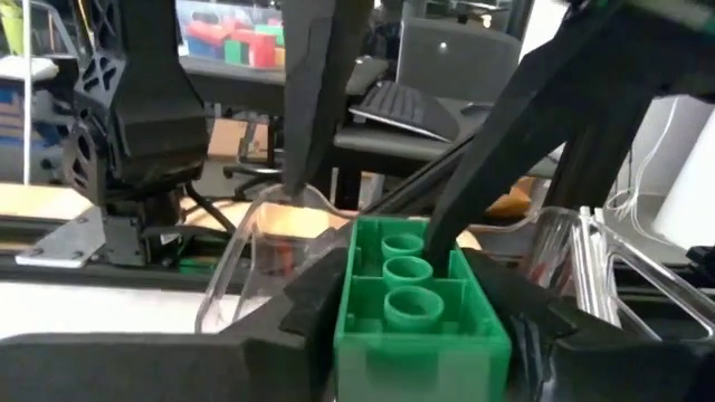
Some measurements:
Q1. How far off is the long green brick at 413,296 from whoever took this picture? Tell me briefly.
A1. 8.4 cm or so.

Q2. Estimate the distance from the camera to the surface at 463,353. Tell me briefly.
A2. Estimated at 6.5 cm.

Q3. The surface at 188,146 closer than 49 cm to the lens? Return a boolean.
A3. true

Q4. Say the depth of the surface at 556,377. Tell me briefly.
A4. Somewhere near 6.0 cm.

